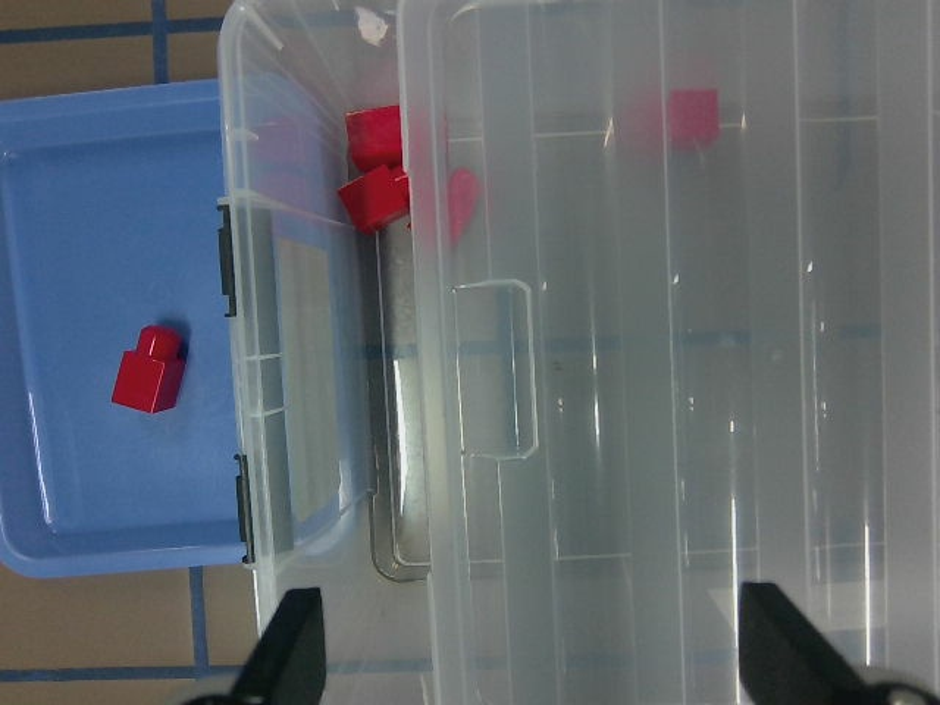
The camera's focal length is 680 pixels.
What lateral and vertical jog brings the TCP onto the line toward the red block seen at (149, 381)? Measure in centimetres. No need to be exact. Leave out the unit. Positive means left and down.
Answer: [24, 0]
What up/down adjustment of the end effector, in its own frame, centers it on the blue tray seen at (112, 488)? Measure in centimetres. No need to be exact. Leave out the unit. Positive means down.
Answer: 8
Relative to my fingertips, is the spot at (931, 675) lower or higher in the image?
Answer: Lower
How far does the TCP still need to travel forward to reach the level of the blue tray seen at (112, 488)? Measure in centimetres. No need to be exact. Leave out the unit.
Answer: 33
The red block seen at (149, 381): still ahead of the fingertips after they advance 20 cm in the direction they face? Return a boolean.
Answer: True
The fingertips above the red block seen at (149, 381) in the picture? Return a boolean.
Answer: False
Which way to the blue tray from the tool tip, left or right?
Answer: left
